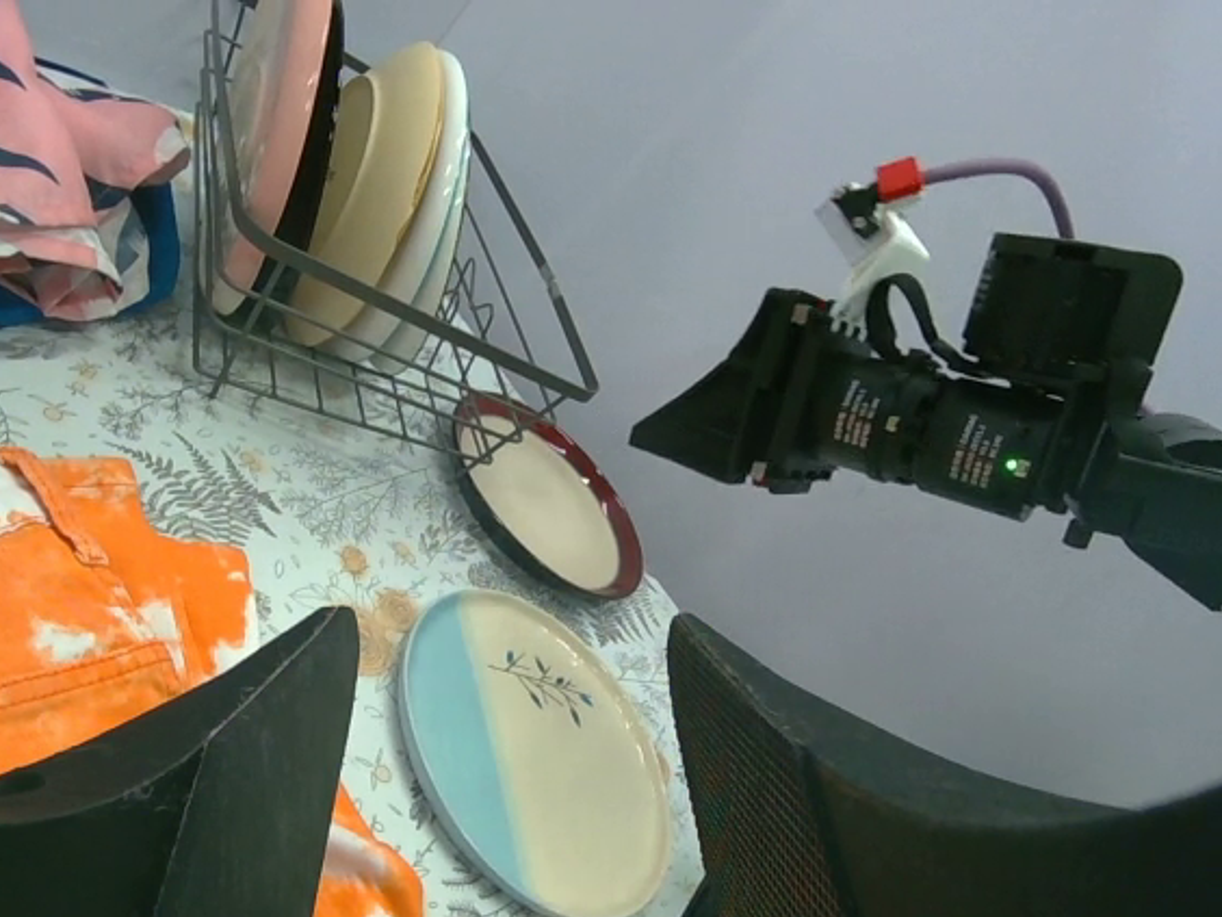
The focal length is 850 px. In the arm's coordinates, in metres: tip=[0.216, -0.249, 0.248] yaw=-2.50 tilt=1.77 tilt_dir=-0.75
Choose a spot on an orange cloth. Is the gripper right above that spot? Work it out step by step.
Orange cloth: at (18, 612)
Spot straight below the gripper: below the image
Gap right in the image ≈ -0.067 m
Gap up in the image ≈ 0.110 m
Image right, in the arm's axes = (cos(yaw), sin(yaw)) = (cos(-2.50), sin(-2.50)) = (-0.801, -0.598)
Image up, in the arm's axes = (-sin(yaw), cos(yaw)) = (0.598, -0.801)
Move = gap right × image right + gap up × image up = -0.067 × (-0.801, -0.598) + 0.110 × (0.598, -0.801) = (0.119, -0.048) m
Goal = tip + move = (0.216, -0.249) + (0.119, -0.048) = (0.335, -0.297) m
Length of the move = √(0.119² + (-0.048)²) = 0.128 m
Lined up (within 0.02 m)? 0.128 ≥ 0.02, so no
